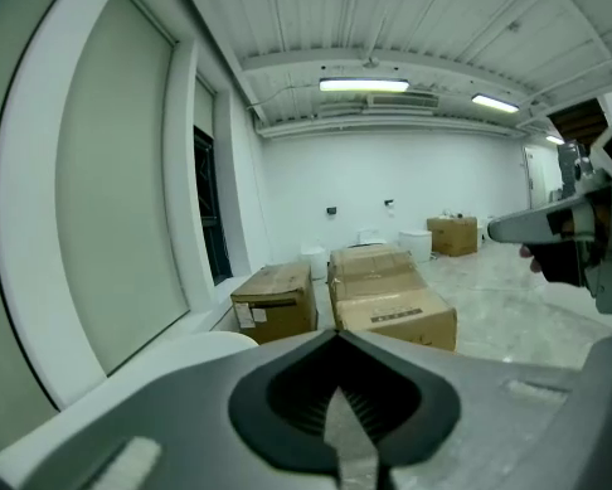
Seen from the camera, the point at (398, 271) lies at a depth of 3.4 ft.
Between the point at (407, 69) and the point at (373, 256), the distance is 7.9 ft.
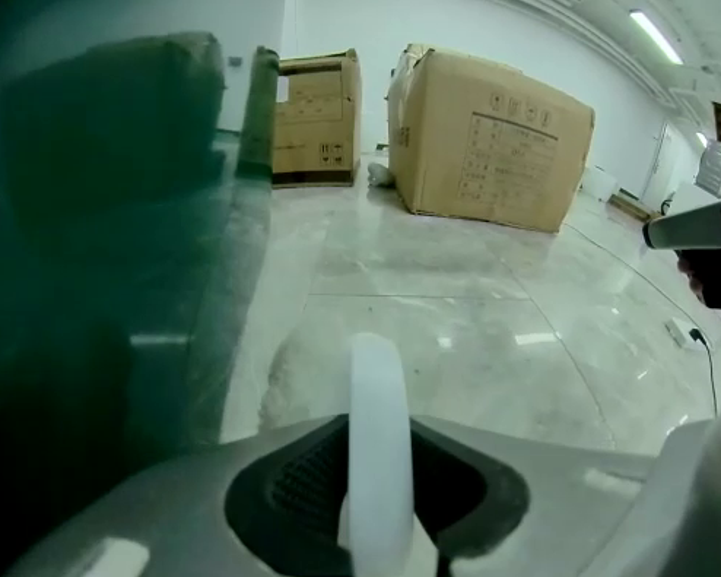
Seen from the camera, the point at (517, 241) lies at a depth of 1.7 ft.
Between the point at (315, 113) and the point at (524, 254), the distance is 2.7 ft.
